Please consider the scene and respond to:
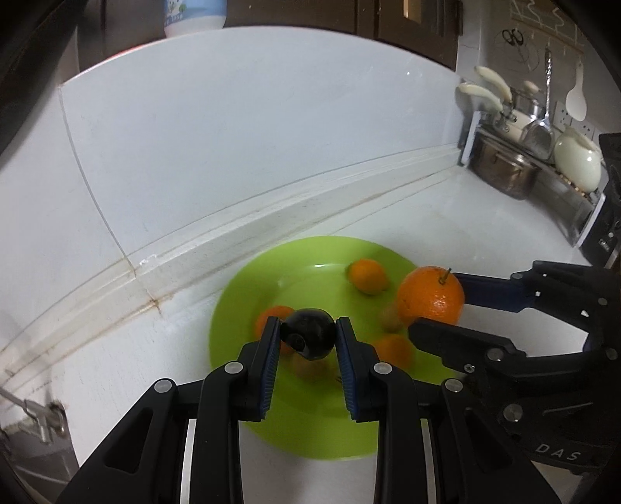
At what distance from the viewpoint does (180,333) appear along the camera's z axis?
0.650ft

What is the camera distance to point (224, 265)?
255 millimetres

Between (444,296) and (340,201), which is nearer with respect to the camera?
(444,296)

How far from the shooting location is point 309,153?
252mm

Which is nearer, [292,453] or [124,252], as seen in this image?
[292,453]

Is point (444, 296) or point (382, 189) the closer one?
point (444, 296)

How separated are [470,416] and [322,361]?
122mm

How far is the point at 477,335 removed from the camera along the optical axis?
0.247 feet

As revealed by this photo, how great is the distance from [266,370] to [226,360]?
10.3 cm

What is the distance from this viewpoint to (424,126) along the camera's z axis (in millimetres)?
346

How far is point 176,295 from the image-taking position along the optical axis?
0.749 ft

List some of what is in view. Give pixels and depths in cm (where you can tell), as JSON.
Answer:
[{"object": "lime-green plate", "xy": [311, 437], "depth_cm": 12.9}, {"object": "small brownish-yellow fruit", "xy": [391, 319]}, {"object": "dark round fruit", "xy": [308, 338], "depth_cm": 10.5}, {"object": "metal fitting", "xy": [39, 419]}, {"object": "held fruit", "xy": [394, 349], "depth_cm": 15.9}, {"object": "white counter", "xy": [465, 216], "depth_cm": 33.2}]

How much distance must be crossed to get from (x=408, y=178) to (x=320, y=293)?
29.7cm

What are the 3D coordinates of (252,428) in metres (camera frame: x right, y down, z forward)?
(-0.038, 0.112, 0.130)

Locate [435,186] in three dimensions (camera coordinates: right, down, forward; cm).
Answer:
(24.8, -14.9, 39.9)

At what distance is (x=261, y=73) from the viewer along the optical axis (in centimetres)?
15.9

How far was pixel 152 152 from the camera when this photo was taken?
150mm

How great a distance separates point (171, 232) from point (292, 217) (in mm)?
138
